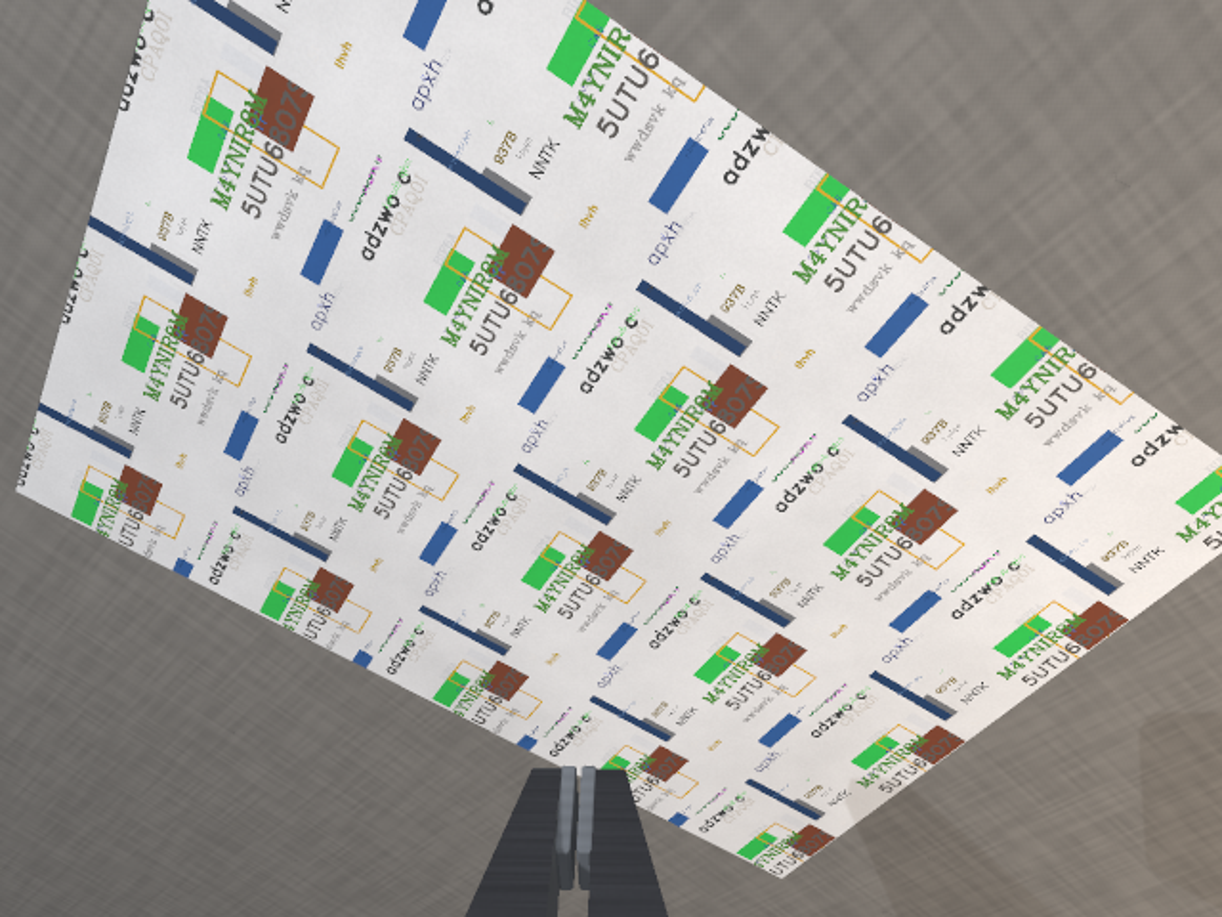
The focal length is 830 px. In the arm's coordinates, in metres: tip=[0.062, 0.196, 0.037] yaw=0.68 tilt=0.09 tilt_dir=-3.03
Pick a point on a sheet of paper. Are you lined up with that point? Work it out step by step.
Sheet of paper: at (589, 409)
Going straight down, the gripper lands at: (633, 458)
Gap right in the image ≈ -0.011 m
Gap up in the image ≈ 0.014 m
Image right, in the arm's axes = (cos(yaw), sin(yaw)) = (cos(0.68), sin(0.68)) = (0.778, 0.629)
Image up, in the arm's axes = (-sin(yaw), cos(yaw)) = (-0.629, 0.778)
Move = gap right × image right + gap up × image up = -0.011 × (0.778, 0.629) + 0.014 × (-0.629, 0.778) = (-0.017, 0.004) m
New position = tip + move = (0.062, 0.196) + (-0.017, 0.004) = (0.045, 0.200) m
Distance to move = √((-0.017)² + 0.004²) = 0.017 m
Lined up (within 0.02 m)? 0.017 < 0.02, so yes
